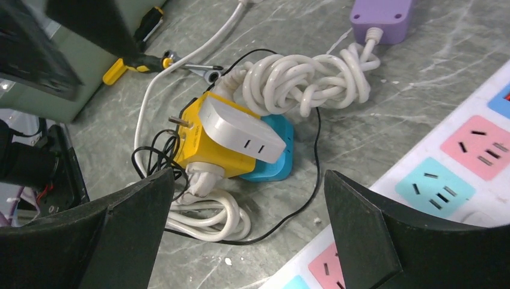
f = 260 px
Prompt: To list the blue block at pixel (268, 171) after the pink socket block at pixel (477, 146) when naming things across the image from one edge to the other, which edge, right or left, do you begin at?
Response: Right.

Prompt: Which side edge of the frame is the pink socket block at pixel (477, 146) closest to: right or left?
Response: Right.

